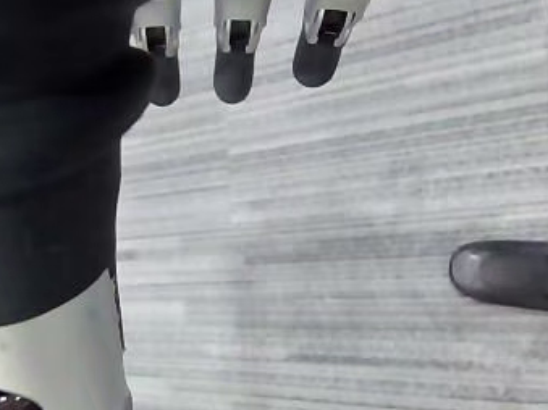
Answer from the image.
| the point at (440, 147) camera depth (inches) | 23.4 |
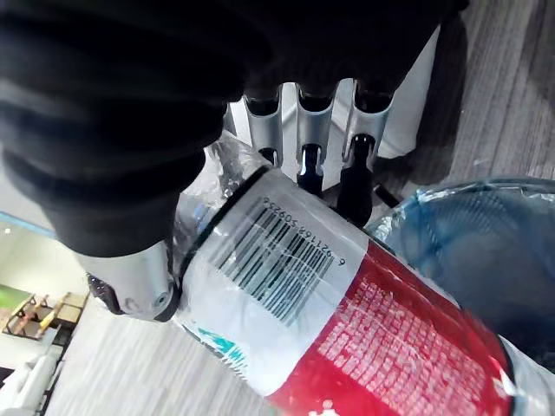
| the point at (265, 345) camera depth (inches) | 3.0 |
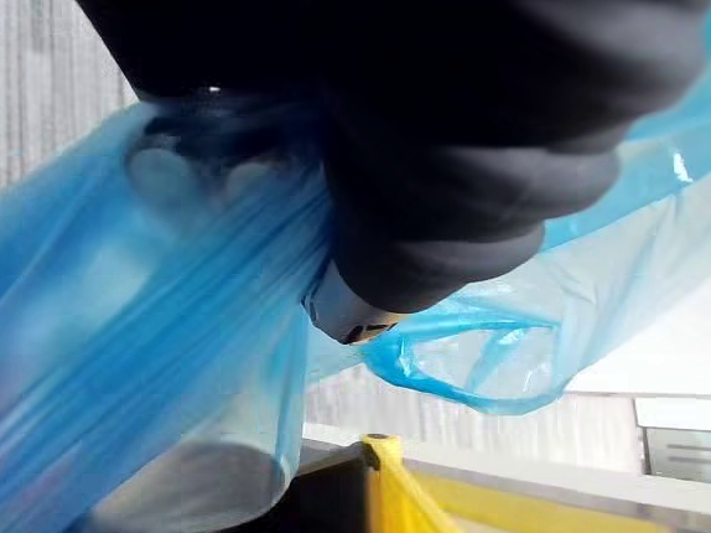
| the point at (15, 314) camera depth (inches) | 3.9 |
